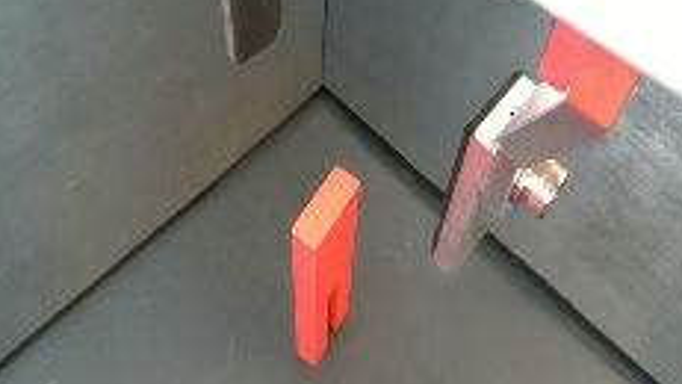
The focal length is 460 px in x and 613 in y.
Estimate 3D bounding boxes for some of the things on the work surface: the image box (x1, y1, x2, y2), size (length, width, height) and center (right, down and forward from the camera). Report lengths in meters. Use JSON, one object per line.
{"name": "red arch block", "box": [292, 165, 360, 366], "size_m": [0.042, 0.019, 0.101], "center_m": [-0.009, 0.044, 0.266]}

